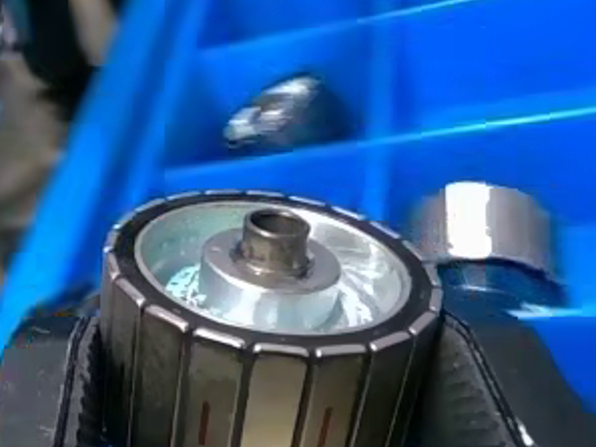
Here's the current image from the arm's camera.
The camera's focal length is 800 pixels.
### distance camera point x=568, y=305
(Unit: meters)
roughly 0.174 meters

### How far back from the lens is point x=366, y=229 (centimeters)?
roughly 10.3 centimeters

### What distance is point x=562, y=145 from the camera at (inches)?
roughly 6.9 inches

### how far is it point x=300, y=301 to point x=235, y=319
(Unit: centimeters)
roughly 0.7 centimeters

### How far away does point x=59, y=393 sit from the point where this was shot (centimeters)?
roughly 6.9 centimeters

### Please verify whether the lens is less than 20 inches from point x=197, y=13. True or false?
true

